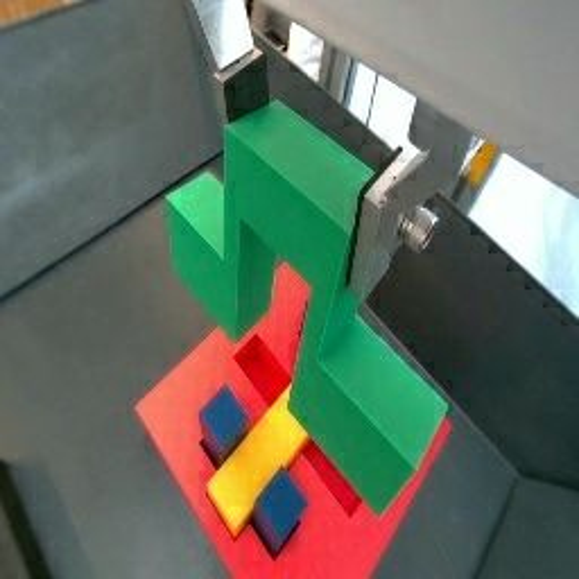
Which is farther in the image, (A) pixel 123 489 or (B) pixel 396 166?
(A) pixel 123 489

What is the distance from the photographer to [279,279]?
42.5 cm

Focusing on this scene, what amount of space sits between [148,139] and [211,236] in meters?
0.39

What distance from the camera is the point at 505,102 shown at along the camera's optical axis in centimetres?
6.2

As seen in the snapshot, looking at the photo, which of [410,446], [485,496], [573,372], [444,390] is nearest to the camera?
[410,446]

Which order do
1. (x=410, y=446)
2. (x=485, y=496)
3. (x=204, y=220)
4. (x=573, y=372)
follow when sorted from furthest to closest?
(x=485, y=496)
(x=573, y=372)
(x=204, y=220)
(x=410, y=446)

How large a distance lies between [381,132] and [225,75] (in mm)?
456

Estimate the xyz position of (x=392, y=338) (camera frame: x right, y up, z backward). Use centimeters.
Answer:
(14.7, -5.0, -47.3)

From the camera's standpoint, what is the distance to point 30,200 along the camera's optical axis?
1.443 ft

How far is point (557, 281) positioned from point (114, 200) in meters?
0.58

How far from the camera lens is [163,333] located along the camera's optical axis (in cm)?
43.8

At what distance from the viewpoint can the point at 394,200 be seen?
10.6cm

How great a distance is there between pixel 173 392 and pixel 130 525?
10.7 centimetres

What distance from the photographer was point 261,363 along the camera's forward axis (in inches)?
16.33

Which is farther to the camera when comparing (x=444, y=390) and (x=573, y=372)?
(x=444, y=390)

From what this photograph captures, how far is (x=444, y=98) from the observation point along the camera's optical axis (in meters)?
0.07

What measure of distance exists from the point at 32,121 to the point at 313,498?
472 millimetres

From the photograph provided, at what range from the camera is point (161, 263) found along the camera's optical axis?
481 millimetres

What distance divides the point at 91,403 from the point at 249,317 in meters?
0.28

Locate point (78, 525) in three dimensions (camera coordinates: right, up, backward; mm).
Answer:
(-200, -174, -341)

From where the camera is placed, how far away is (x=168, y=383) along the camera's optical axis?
0.36 metres

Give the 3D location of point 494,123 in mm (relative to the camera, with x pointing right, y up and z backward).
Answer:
(39, 23, -65)

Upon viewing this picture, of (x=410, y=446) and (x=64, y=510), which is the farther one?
(x=64, y=510)
